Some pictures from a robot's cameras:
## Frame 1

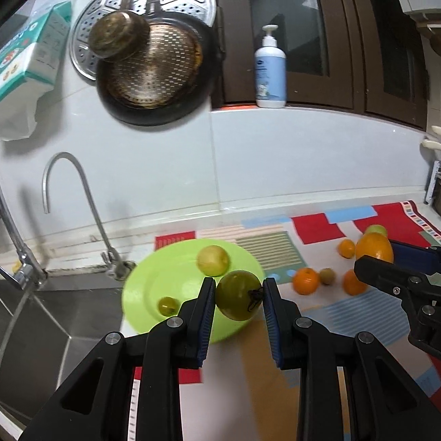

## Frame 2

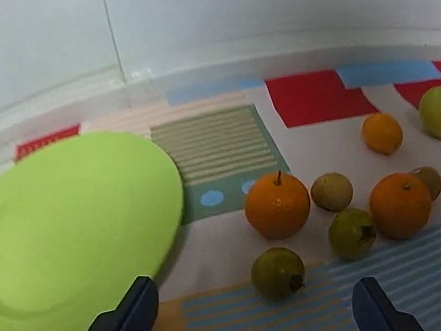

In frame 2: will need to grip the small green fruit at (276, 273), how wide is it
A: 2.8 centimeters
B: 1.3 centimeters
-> A
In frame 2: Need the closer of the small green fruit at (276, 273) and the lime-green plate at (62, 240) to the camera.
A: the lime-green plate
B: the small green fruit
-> B
